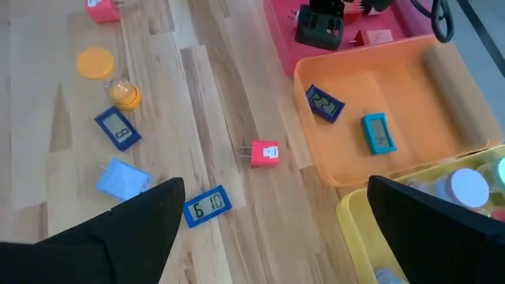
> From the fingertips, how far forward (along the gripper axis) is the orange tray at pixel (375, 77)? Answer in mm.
~352 mm
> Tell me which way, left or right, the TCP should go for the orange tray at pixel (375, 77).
right
